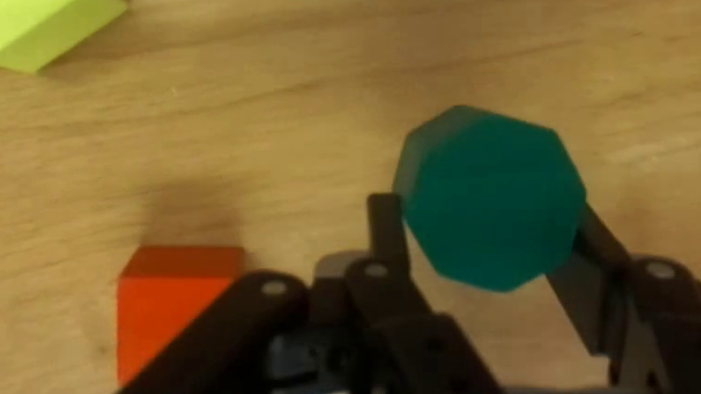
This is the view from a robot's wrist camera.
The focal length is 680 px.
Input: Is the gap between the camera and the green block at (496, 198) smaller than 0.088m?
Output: no
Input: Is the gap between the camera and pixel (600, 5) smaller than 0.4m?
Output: yes
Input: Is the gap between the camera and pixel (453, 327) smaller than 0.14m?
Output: yes
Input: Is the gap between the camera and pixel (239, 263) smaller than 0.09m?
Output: no
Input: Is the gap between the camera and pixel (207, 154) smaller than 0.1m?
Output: no
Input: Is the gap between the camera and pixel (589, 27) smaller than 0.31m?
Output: yes
